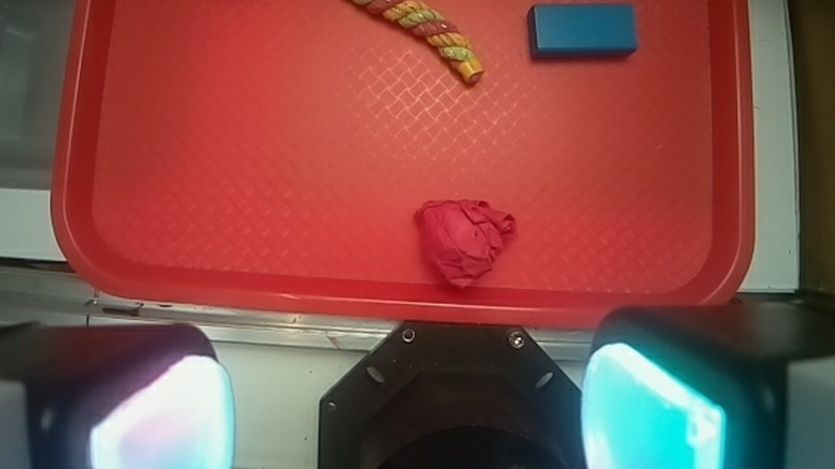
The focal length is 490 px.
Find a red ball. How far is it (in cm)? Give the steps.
Position in the image: (463, 242)
Endpoints: (421, 244), (506, 244)
Size in pixels = 506 - 421 = 85 px
Actual size ≈ 4.6 cm
Distance from the camera = focal length * actual size / size in pixels = 490 * 4.6 / 85 = 26.5 cm
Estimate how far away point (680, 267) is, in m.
0.284
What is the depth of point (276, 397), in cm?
28.5
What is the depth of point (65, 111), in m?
0.285
